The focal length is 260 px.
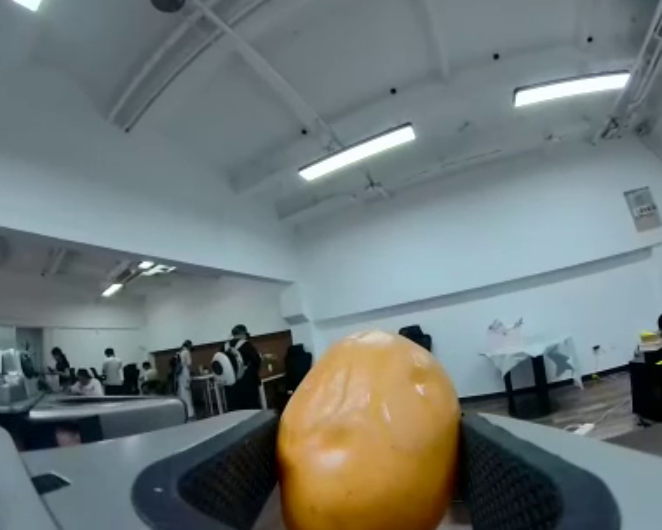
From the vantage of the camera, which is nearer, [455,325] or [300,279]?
[455,325]

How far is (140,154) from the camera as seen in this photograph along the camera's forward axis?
8.258 ft

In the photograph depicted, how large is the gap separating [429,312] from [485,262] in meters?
1.044

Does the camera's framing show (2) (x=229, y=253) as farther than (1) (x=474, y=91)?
Yes

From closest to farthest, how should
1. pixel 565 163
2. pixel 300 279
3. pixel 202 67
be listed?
pixel 202 67, pixel 565 163, pixel 300 279

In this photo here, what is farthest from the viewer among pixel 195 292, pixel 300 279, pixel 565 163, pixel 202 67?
pixel 195 292

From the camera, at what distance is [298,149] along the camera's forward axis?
3.315m

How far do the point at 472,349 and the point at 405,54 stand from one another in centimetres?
354.1

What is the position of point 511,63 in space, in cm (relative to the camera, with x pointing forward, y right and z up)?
(206.4, 181.3, 219.1)

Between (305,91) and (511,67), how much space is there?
2210mm

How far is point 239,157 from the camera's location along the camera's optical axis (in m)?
3.373

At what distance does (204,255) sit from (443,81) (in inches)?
129.51

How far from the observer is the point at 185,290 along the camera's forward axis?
635.4cm

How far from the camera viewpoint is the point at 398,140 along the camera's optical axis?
8.000 feet

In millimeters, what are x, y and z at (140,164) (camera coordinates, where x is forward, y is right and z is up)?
(2503, -2045, 1081)

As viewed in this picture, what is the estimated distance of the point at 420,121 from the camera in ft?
9.626

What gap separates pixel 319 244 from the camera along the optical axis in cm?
453.8

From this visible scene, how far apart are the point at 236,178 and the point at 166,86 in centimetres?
170.8

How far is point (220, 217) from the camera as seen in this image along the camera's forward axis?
3.370 m

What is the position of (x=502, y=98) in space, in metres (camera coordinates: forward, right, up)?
(2.491, 1.954, 2.027)

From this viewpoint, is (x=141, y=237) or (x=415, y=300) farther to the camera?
(x=415, y=300)

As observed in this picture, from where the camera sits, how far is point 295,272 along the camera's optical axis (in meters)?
4.502

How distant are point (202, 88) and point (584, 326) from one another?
5157mm
